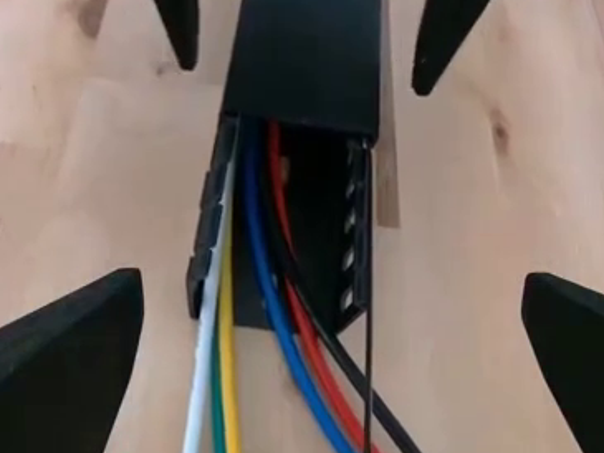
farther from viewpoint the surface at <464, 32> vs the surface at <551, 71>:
The surface at <551, 71>
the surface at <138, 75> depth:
219 mm
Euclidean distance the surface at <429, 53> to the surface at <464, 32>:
11 mm
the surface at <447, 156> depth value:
232 mm
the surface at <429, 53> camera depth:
157 mm
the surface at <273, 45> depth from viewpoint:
173 mm
